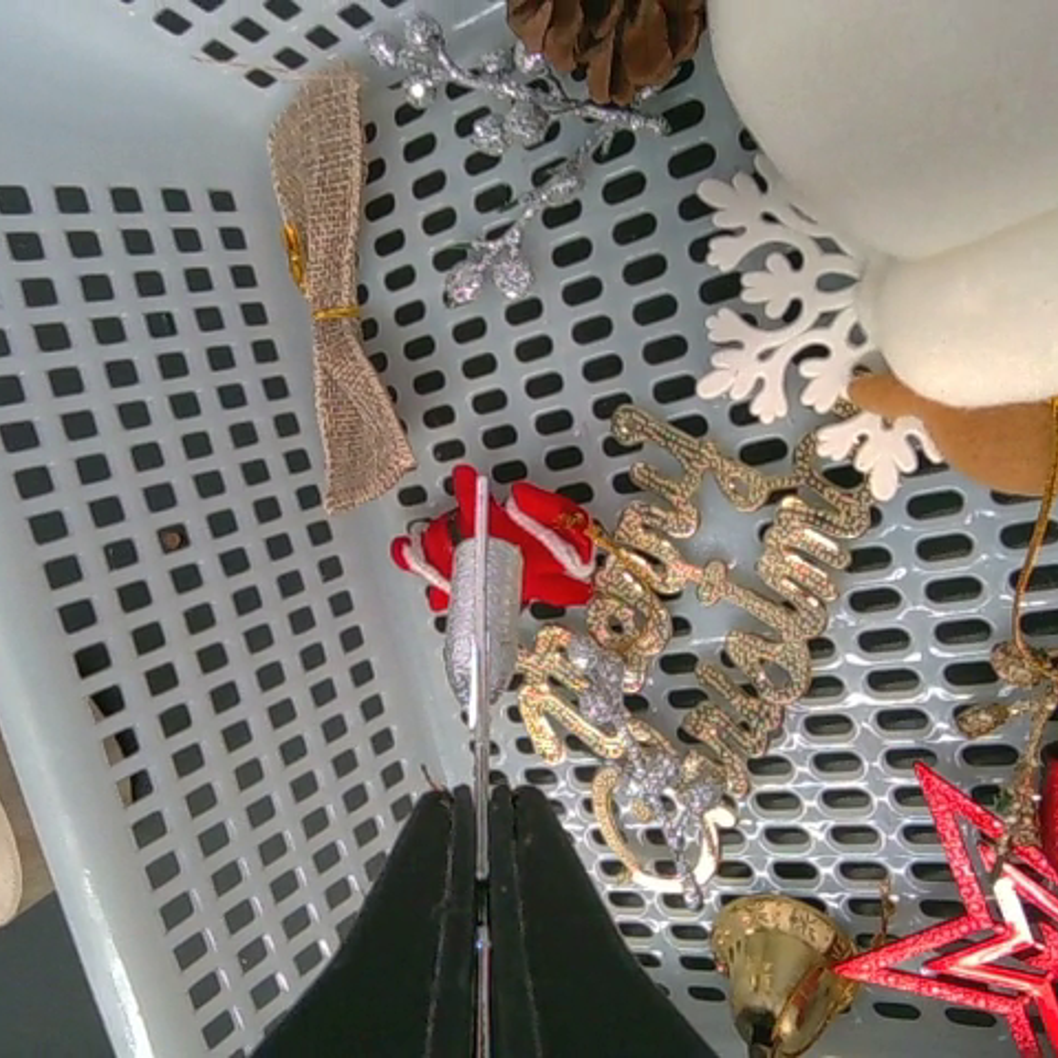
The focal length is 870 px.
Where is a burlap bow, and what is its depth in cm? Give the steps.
Pixel: (316, 142)
Endpoints: (308, 78), (369, 499)
Size in pixels = √((369 − 308)² + (499 − 78)²) = 425 px
Actual size ≈ 10.6 cm
Depth = focal length × actual size / size in pixels = 870 × 10.6 / 425 = 21.7 cm
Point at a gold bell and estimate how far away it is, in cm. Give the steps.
Pixel: (776, 946)
Endpoints: (731, 988), (854, 951)
Size in pixels = √((854 − 731)² + (988 − 951)²) = 128 px
Actual size ≈ 3.1 cm
Depth = focal length × actual size / size in pixels = 870 × 3.1 / 128 = 21.1 cm
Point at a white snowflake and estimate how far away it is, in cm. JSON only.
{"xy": [801, 287], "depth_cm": 17.9}
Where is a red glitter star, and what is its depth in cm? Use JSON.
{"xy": [1010, 964], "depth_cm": 18.8}
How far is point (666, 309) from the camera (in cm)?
19.8
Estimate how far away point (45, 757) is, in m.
0.185
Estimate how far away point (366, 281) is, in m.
0.232
